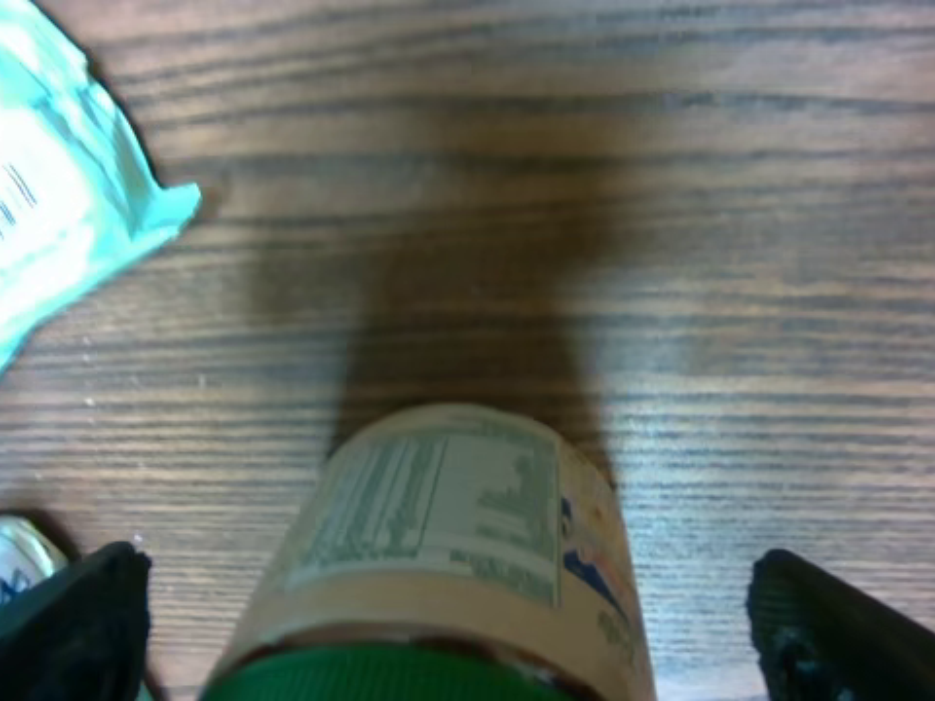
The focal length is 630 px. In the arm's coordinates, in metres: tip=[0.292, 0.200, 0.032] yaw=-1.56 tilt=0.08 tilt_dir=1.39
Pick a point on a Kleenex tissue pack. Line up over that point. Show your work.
Kleenex tissue pack: at (10, 201)
Spot straight below the gripper: (482, 439)
Gap right in the image ≈ -0.075 m
Gap up in the image ≈ 0.051 m
Image right, in the arm's axes = (cos(yaw), sin(yaw)) = (cos(-1.56), sin(-1.56)) = (0.011, -1.000)
Image up, in the arm's axes = (-sin(yaw), cos(yaw)) = (1.000, 0.011)
Move = gap right × image right + gap up × image up = -0.075 × (0.011, -1.000) + 0.051 × (1.000, 0.011) = (0.050, 0.076) m
Target = tip + move = (0.292, 0.200) + (0.050, 0.076) = (0.342, 0.276) m
Distance to move = √(0.050² + 0.076²) = 0.091 m
Lined up already (within 0.02 m)? 0.091 ≥ 0.02, so no
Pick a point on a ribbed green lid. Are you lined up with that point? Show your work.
Ribbed green lid: at (347, 672)
Spot straight below the gripper: (482, 439)
Gap right in the image ≈ -0.010 m
Gap up in the image ≈ 0.011 m, ignoring height (the point only appears below the landing spot because of the viewpoint)
Image right, in the arm's axes = (cos(yaw), sin(yaw)) = (cos(-1.56), sin(-1.56)) = (0.011, -1.000)
Image up, in the arm's axes = (-sin(yaw), cos(yaw)) = (1.000, 0.011)
Move = gap right × image right + gap up × image up = -0.010 × (0.011, -1.000) + 0.011 × (1.000, 0.011) = (0.011, 0.010) m
Target = tip + move = (0.292, 0.200) + (0.011, 0.010) = (0.303, 0.210) m
Distance to move = √(0.011² + 0.010²) = 0.015 m
Lined up (within 0.02 m)? 0.015 < 0.02, so yes
